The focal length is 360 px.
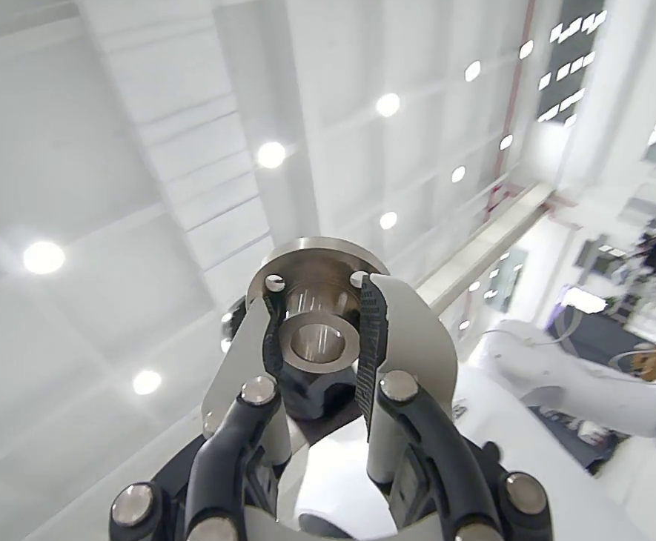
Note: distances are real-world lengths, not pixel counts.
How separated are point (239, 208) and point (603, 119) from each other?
5.40 meters

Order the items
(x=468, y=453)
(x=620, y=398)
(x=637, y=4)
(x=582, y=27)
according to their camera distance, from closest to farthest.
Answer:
1. (x=468, y=453)
2. (x=620, y=398)
3. (x=637, y=4)
4. (x=582, y=27)

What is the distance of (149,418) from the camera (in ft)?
13.67

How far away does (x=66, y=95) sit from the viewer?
2828 mm

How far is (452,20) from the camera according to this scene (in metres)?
4.43

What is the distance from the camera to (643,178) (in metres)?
4.84

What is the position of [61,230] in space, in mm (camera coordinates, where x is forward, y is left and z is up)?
(3124, 2279, 338)

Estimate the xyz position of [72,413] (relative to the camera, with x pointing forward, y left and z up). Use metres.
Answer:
(3.585, 2.641, -1.463)

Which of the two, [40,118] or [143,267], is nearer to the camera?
[40,118]

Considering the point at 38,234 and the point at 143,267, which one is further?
the point at 143,267

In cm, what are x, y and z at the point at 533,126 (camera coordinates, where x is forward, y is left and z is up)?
(609.9, -353.6, 254.2)

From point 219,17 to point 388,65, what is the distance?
188.1 cm

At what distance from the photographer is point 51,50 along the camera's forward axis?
267.2cm

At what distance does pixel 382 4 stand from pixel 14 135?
11.463ft

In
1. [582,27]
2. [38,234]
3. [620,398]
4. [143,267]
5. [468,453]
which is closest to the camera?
[468,453]

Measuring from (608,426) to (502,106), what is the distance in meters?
6.49

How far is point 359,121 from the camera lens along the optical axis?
4.14m

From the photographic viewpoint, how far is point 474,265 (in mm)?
5804

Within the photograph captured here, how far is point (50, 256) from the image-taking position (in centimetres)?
311.0

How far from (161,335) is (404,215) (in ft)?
11.82

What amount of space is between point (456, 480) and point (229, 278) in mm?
4259

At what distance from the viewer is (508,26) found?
16.710 feet

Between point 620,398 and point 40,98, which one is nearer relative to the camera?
point 620,398
